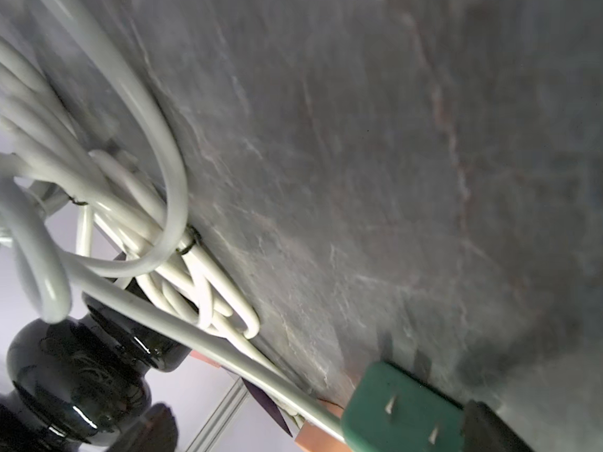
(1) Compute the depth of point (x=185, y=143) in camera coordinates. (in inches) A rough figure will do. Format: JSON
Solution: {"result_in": 4}
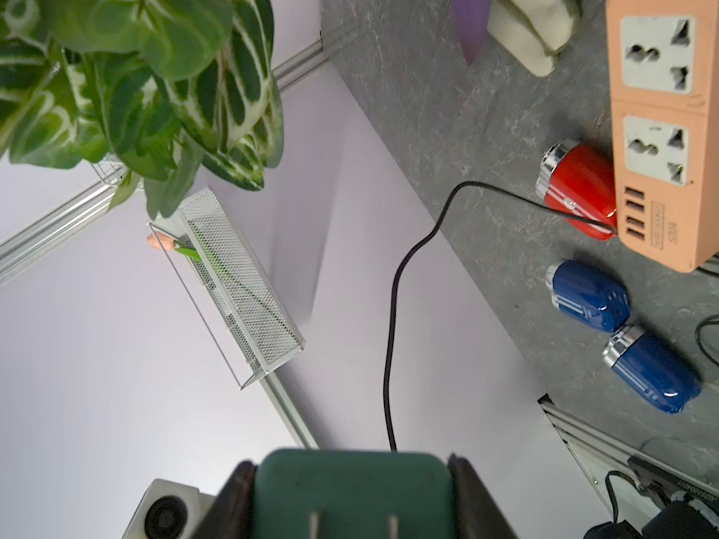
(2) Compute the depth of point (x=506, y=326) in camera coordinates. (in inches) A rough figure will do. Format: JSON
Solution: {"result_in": 27}
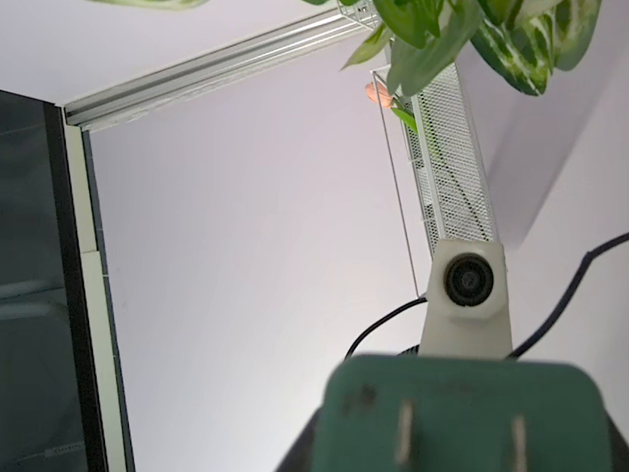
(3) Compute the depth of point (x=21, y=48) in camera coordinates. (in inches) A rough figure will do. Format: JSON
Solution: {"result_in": 31}
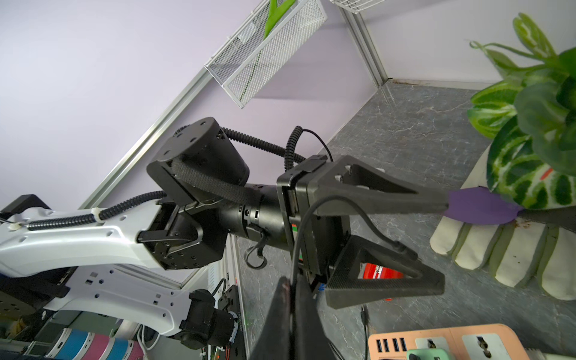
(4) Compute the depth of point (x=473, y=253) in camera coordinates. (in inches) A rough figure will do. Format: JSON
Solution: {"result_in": 11}
